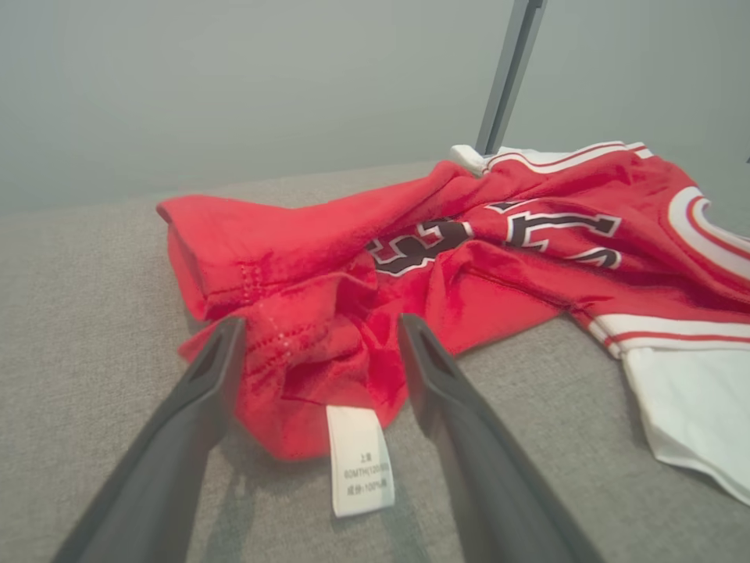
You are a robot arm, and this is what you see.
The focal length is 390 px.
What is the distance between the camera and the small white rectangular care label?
12.2 centimeters.
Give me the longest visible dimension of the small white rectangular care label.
3.1 centimeters.
